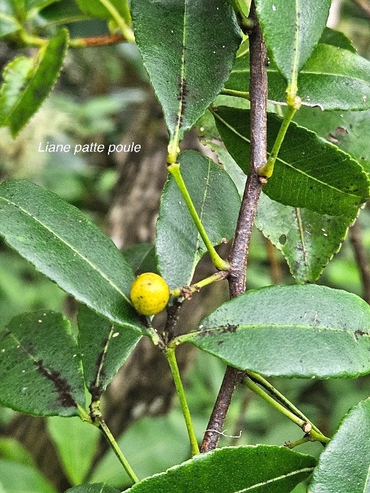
If I drew a straight line from the yellow round fruit at x=149, y=293 to the small twig at x=182, y=399, how long would it be? Give it in cm. A rough figure will do.

2 centimeters

Estimate the actual length of the green stem at x=197, y=219. Give it in cm. A rough figure will do.

2 centimeters

The small twig at x=182, y=399, length end to end? Give it in cm. A rough figure will do.

2 centimeters

What's the z-distance of the small twig at x=182, y=399 from the camera? Give it in cm. A rough figure will do.

17 centimeters

What is the depth value of the yellow round fruit at x=149, y=293? Give it in cm. A rough figure will do.

16 centimeters

